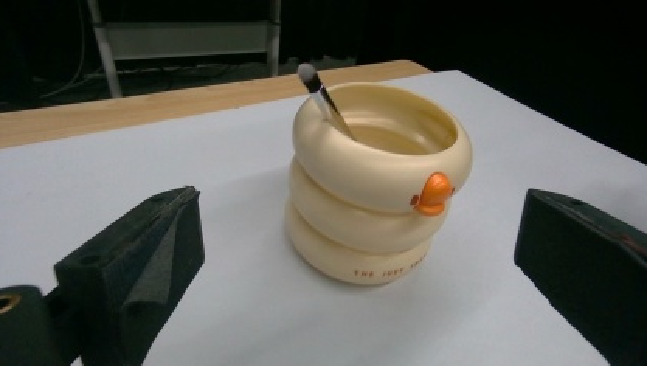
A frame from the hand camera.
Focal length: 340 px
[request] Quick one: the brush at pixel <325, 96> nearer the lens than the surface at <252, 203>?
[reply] Yes
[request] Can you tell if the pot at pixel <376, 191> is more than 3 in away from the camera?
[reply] Yes
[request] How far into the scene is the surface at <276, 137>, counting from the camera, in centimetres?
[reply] About 33.3 cm
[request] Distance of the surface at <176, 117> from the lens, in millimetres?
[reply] About 370 mm
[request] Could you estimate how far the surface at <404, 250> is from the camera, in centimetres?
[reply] About 19.3 cm
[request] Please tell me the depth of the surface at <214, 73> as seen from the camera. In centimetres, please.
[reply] About 196.9 cm
